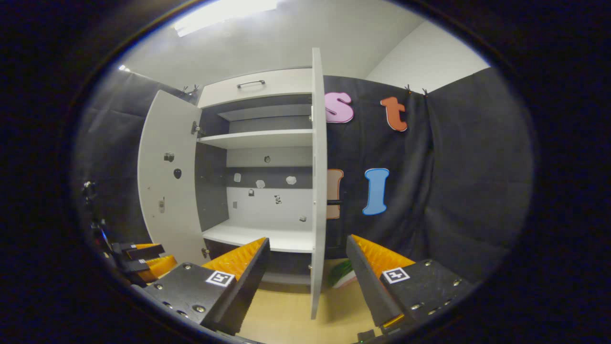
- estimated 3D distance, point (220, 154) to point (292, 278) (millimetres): 850
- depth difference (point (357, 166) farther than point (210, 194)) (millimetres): 204
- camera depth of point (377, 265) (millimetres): 83
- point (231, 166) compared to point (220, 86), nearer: point (220, 86)
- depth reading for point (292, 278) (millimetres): 650
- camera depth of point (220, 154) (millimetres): 715
